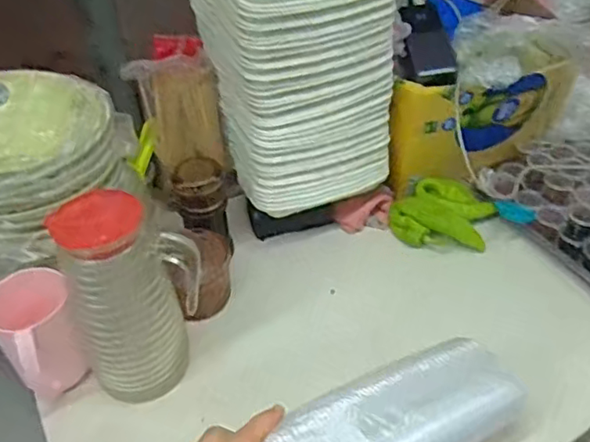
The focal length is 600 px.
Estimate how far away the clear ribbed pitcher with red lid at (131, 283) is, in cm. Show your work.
Edges: (101, 188), (163, 396)
Physical span ≈ 21.4 cm
Span in pixels = √((163 - 101)² + (396 - 188)²) = 217 px
Depth = focal length × physical span / span in pixels = 600 × 21.4 / 217 = 59.2 cm
